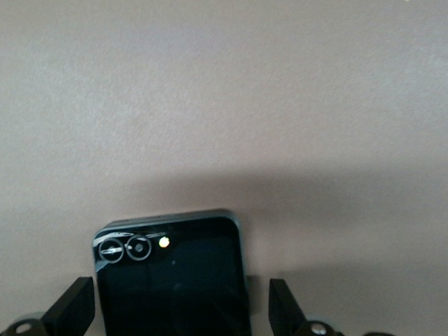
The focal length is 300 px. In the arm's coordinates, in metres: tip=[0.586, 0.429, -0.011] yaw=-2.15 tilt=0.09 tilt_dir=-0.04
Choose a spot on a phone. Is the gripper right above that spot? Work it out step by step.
Phone: pixel (170, 280)
Spot straight below the gripper: (184, 286)
Error right in the image ≈ -0.004 m
Error up in the image ≈ 0.013 m
Image right, in the arm's axes = (cos(yaw), sin(yaw)) = (cos(-2.15), sin(-2.15)) = (-0.547, -0.837)
Image up, in the arm's axes = (-sin(yaw), cos(yaw)) = (0.837, -0.547)
Move = error right × image right + error up × image up = -0.004 × (-0.547, -0.837) + 0.013 × (0.837, -0.547) = (0.013, -0.004) m
New position = tip + move = (0.586, 0.429) + (0.013, -0.004) = (0.599, 0.425) m
Length of the move = √(0.013² + (-0.004)²) = 0.014 m
Lined up (within 0.02 m)? 0.014 < 0.02, so yes
